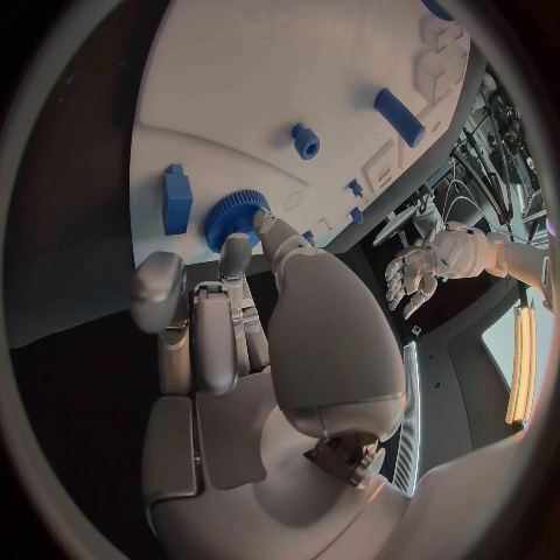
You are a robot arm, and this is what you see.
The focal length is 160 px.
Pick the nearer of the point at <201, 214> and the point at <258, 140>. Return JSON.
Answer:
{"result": "point at <258, 140>"}
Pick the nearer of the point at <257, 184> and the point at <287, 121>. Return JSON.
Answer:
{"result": "point at <287, 121>"}
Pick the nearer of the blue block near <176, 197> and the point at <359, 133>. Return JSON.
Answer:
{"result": "blue block near <176, 197>"}
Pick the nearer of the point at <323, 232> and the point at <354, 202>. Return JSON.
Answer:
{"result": "point at <354, 202>"}
